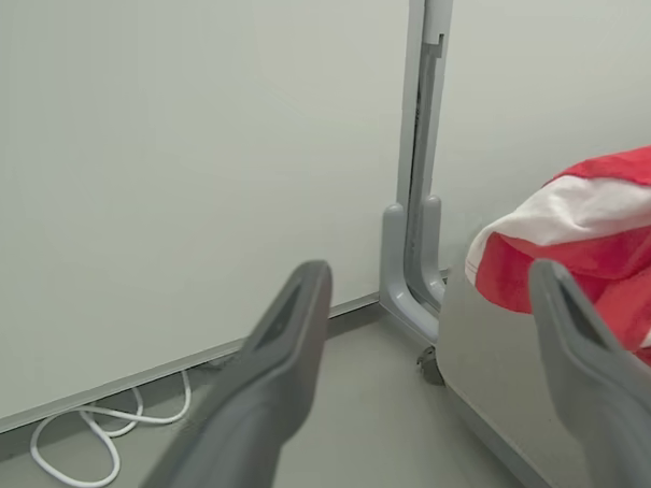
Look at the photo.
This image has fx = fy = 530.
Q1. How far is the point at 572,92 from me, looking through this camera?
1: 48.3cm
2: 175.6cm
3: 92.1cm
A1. 3: 92.1cm

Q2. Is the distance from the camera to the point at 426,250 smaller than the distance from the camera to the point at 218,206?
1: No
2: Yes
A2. 1: No

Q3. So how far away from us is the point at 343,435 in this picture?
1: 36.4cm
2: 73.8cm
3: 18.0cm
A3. 2: 73.8cm

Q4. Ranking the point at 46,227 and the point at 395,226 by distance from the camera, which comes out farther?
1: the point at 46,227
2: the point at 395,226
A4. 2: the point at 395,226

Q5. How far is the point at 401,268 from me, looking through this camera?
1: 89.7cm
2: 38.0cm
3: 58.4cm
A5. 1: 89.7cm

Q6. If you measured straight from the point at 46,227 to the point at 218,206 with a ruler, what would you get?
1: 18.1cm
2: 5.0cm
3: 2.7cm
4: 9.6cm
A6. 1: 18.1cm

